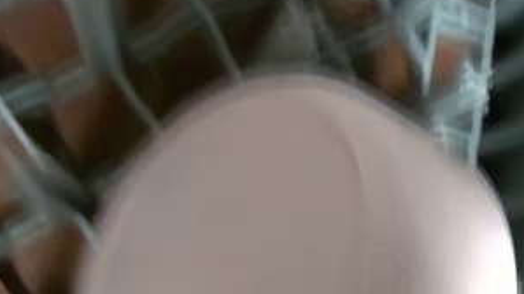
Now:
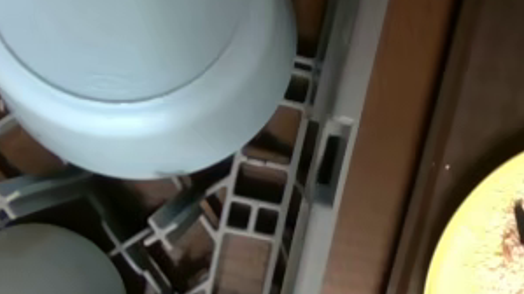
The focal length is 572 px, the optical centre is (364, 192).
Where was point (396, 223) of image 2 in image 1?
out of view
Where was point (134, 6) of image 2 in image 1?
out of view
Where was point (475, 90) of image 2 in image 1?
out of view
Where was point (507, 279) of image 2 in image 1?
out of view
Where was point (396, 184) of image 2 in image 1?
out of view
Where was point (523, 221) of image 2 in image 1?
out of view
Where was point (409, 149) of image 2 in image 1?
out of view
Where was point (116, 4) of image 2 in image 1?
out of view
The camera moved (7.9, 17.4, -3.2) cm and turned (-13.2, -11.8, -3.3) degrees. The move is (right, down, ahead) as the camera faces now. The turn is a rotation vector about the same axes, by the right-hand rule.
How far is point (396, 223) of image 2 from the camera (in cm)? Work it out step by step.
In image 1: out of view, so can't triangulate
Estimated depth ≈ 30.6 cm
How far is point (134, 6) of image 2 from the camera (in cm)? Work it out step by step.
In image 1: out of view, so can't triangulate
Estimated depth ≈ 17.9 cm
